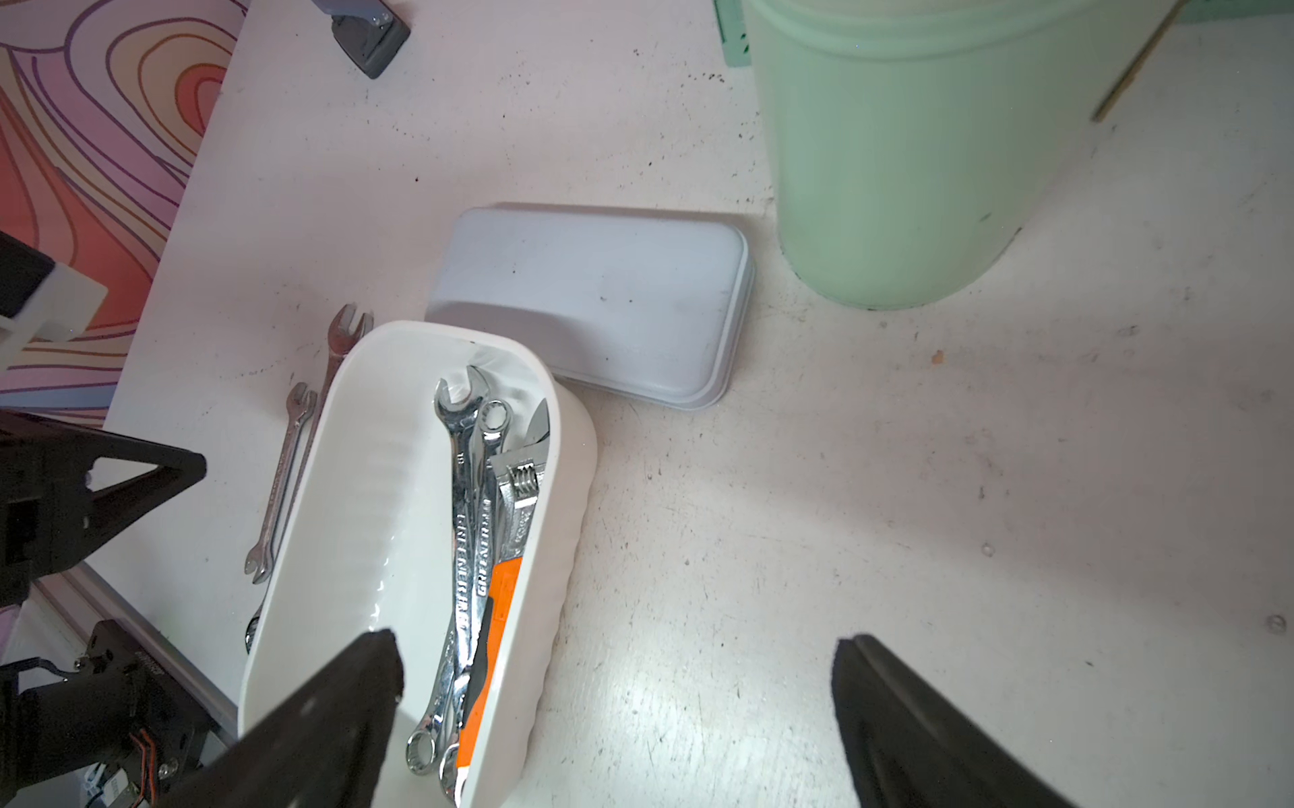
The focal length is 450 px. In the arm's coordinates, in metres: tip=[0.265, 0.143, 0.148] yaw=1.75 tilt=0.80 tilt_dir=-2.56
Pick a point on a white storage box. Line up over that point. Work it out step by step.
White storage box: pixel (363, 490)
Spot straight below the gripper: (741, 587)
Offset right in the image: about -0.239 m
Offset up in the image: about 0.047 m
Image right, in the arm's axes = (cos(yaw), sin(yaw)) = (cos(1.75), sin(1.75)) = (-0.178, 0.984)
Image up, in the arm's axes = (-sin(yaw), cos(yaw)) = (-0.984, -0.178)
Move = offset right * image right + offset up * image up = -0.239 * (-0.178, 0.984) + 0.047 * (-0.984, -0.178) = (-0.004, -0.244) m
Goal = tip + move = (0.265, 0.143) + (-0.004, -0.244) = (0.261, -0.101) m
Length of the move = sqrt((-0.004)^2 + (-0.244)^2) = 0.244 m
Lined up before moving (within 0.02 m)? 0.244 >= 0.02, so no
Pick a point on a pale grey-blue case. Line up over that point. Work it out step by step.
Pale grey-blue case: pixel (595, 301)
Spot straight below the gripper: (741, 587)
Offset right in the image: about -0.069 m
Offset up in the image: about 0.143 m
Image right, in the arm's axes = (cos(yaw), sin(yaw)) = (cos(1.75), sin(1.75)) = (-0.178, 0.984)
Image up, in the arm's axes = (-sin(yaw), cos(yaw)) = (-0.984, -0.178)
Move = offset right * image right + offset up * image up = -0.069 * (-0.178, 0.984) + 0.143 * (-0.984, -0.178) = (-0.128, -0.093) m
Goal = tip + move = (0.265, 0.143) + (-0.128, -0.093) = (0.137, 0.050) m
Length of the move = sqrt((-0.128)^2 + (-0.093)^2) = 0.158 m
Lined up before moving (within 0.02 m)? 0.158 >= 0.02, so no
